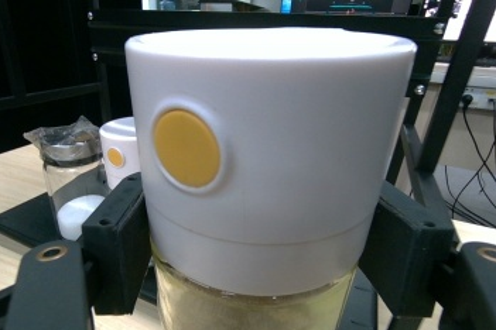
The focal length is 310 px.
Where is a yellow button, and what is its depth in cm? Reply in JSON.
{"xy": [199, 169], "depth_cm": 4.4}
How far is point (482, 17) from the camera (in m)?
0.156
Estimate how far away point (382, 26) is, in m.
0.268
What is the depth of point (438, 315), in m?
0.262
